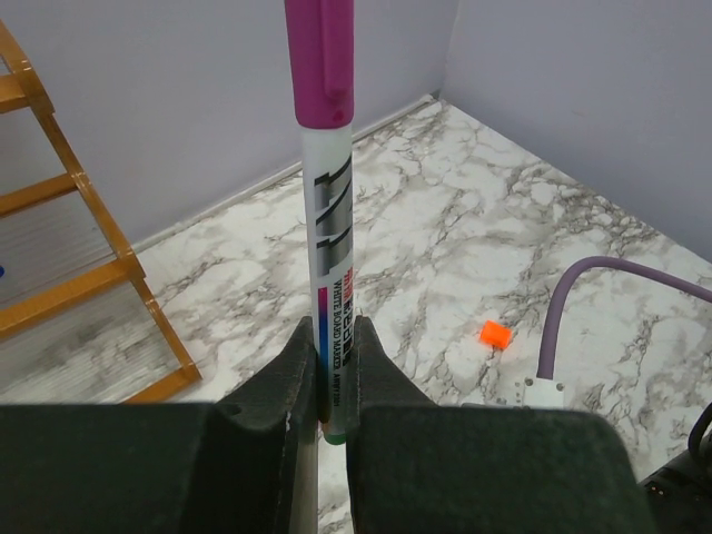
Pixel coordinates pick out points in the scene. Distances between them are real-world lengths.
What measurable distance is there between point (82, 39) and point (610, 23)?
0.644 metres

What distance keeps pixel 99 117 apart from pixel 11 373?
0.910 feet

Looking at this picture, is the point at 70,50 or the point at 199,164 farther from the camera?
the point at 199,164

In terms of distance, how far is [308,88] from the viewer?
83mm

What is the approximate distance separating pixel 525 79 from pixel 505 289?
0.394 meters

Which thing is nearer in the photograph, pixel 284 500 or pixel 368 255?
pixel 284 500

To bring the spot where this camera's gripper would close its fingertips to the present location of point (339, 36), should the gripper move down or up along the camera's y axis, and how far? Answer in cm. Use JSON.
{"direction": "up", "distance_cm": 6.1}

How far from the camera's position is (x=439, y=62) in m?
0.806

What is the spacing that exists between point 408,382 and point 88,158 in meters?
0.485

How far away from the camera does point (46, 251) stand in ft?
1.445

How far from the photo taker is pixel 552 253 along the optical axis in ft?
1.983

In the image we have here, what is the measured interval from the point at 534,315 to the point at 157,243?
1.604 feet

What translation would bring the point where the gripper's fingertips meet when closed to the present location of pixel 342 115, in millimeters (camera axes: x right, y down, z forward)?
(3, -50, -62)

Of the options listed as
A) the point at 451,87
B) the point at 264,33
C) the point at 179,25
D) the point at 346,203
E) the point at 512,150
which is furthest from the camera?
the point at 451,87

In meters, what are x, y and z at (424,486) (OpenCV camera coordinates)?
(0.005, 0.015, 0.030)

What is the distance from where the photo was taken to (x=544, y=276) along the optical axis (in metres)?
0.578

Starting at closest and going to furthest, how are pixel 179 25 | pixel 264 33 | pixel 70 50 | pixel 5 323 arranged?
pixel 5 323
pixel 70 50
pixel 179 25
pixel 264 33

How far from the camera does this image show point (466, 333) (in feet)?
1.696

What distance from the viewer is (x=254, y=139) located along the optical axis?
1.953 feet

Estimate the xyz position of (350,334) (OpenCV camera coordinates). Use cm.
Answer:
(-0.2, 1.6, 11.5)

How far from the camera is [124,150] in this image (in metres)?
0.473

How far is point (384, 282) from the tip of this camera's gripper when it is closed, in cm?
40.6

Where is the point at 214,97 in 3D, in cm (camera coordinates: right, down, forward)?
(-17.2, -20.6, 51.1)

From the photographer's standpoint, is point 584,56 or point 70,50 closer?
point 70,50

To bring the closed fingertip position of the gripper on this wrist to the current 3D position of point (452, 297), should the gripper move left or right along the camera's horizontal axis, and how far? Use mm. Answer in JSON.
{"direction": "right", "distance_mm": 122}

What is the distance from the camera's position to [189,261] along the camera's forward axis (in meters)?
0.551

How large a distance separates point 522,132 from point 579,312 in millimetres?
380
